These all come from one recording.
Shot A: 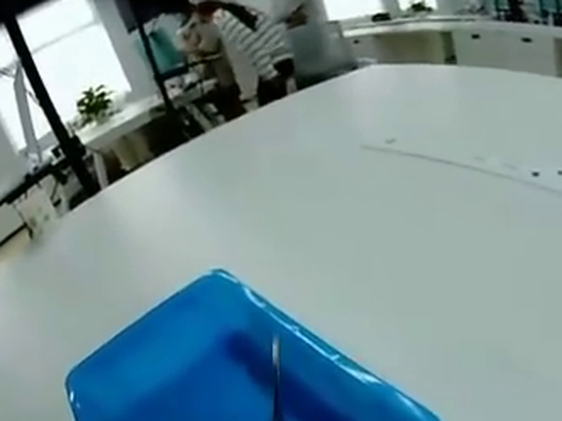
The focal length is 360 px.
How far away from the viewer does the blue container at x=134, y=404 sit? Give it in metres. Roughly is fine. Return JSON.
{"value_m": 0.19}
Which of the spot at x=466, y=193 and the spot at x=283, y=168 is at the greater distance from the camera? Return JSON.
{"value": "spot at x=283, y=168"}
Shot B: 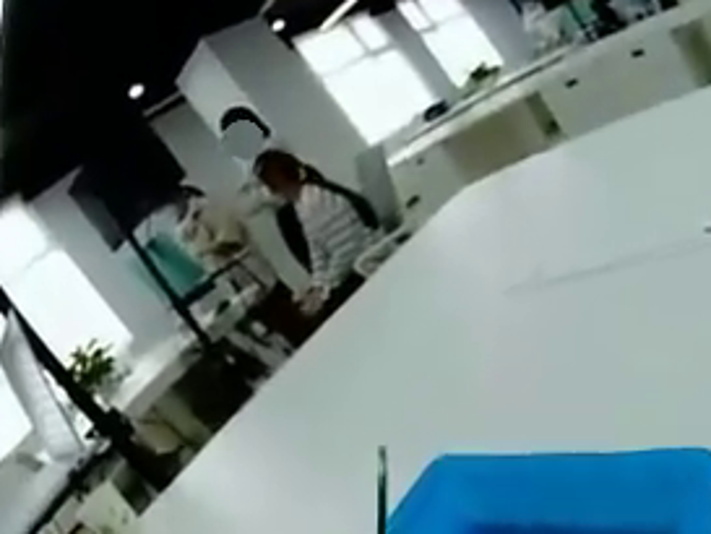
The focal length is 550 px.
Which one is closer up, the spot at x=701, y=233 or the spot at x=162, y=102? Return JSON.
{"value": "spot at x=701, y=233"}
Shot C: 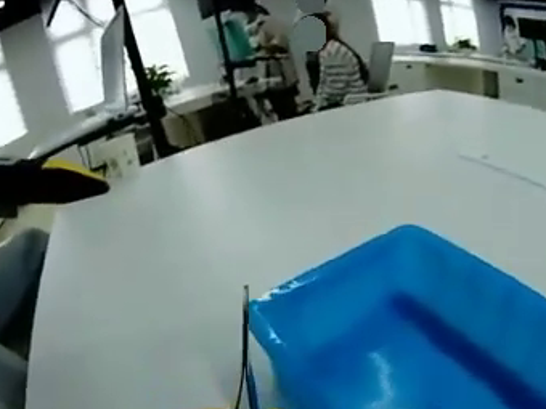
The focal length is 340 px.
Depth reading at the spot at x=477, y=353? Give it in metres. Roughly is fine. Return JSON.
{"value_m": 0.15}
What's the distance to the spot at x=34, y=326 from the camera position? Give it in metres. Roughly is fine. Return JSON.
{"value_m": 0.24}
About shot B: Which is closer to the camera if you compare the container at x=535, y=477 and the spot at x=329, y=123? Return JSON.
{"value": "container at x=535, y=477"}
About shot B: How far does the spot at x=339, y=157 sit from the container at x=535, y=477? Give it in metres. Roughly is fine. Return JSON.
{"value_m": 4.21}
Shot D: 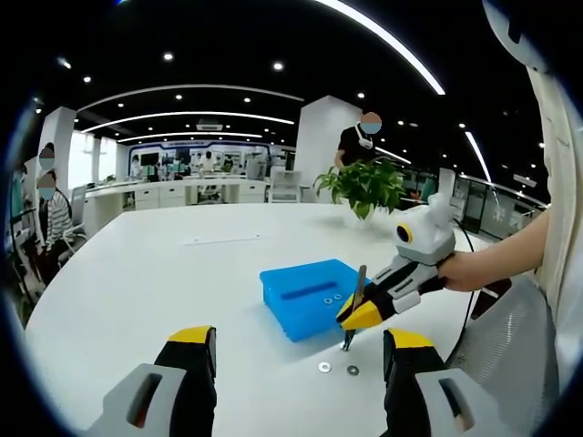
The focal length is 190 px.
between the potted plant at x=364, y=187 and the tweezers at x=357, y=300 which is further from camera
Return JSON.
{"value": "potted plant"}
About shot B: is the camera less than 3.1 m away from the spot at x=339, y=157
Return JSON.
{"value": false}
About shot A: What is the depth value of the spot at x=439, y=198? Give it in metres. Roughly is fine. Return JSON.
{"value_m": 0.32}
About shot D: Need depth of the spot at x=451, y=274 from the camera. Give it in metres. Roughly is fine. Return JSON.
{"value_m": 0.19}
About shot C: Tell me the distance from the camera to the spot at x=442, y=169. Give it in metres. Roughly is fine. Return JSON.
{"value_m": 0.41}
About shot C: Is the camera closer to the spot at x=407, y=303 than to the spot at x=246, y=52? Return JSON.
{"value": true}
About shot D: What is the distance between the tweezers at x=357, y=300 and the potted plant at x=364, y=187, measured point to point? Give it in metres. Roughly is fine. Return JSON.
{"value_m": 0.56}
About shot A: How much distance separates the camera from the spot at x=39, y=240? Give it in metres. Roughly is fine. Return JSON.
{"value_m": 0.57}
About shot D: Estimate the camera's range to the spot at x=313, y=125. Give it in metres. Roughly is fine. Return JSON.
{"value_m": 3.15}
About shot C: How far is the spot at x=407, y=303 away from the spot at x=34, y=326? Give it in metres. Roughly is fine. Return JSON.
{"value_m": 0.31}
